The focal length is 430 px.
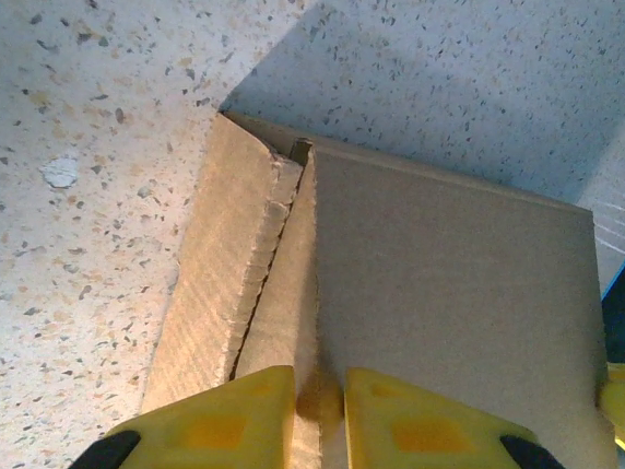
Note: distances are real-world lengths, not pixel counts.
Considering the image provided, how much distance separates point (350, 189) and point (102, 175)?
6.4 centimetres

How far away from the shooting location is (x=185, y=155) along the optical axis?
121 mm

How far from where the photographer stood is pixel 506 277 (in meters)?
0.151

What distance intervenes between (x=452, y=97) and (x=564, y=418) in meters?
0.143

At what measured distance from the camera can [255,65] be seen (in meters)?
0.121

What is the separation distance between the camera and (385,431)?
0.068 meters

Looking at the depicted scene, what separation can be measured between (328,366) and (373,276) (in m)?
0.024

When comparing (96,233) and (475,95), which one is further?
(475,95)

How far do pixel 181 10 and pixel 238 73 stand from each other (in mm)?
22

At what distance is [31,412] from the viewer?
5.09 inches

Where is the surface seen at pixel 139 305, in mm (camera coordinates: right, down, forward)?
(-55, 23, 135)

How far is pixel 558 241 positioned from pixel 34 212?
0.643 ft

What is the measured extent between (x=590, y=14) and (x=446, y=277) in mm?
189

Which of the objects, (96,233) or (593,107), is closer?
(96,233)

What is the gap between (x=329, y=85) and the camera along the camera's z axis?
14.0 cm

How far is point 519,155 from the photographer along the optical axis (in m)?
0.242

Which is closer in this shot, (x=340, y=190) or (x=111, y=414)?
(x=340, y=190)

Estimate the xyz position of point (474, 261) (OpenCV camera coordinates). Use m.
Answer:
(0.052, 0.009, 0.137)

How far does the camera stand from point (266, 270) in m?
0.105

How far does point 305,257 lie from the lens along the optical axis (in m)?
0.095

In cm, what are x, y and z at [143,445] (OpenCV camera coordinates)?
(-2.4, 3.0, 6.1)

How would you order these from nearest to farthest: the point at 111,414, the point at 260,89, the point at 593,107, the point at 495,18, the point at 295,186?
the point at 295,186, the point at 260,89, the point at 111,414, the point at 495,18, the point at 593,107

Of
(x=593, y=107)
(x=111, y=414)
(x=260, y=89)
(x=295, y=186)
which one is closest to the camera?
(x=295, y=186)
